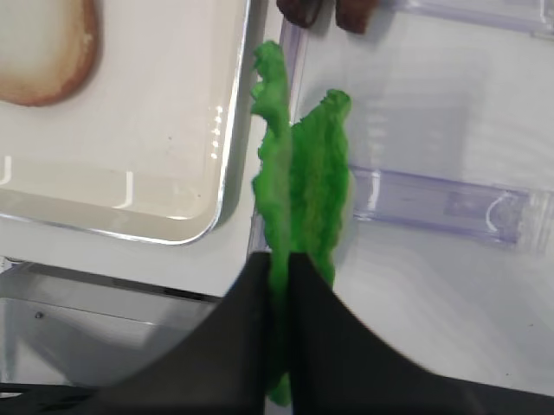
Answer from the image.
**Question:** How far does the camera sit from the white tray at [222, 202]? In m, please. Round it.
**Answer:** Roughly 0.25 m from the viewpoint.

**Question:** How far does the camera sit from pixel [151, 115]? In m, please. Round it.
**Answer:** Roughly 0.27 m from the viewpoint.

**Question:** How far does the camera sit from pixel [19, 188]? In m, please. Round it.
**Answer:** Roughly 0.28 m from the viewpoint.

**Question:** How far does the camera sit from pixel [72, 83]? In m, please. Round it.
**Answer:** Roughly 0.25 m from the viewpoint.

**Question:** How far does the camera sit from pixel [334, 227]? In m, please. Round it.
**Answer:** Roughly 0.15 m from the viewpoint.

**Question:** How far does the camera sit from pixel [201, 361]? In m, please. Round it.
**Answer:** Roughly 0.07 m from the viewpoint.

